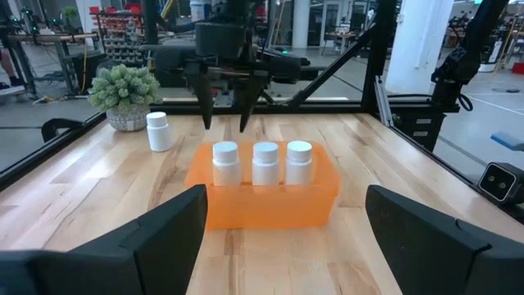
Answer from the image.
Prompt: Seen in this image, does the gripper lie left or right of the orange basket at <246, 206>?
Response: right

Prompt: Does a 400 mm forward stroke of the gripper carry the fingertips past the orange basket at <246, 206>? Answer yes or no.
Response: Yes.

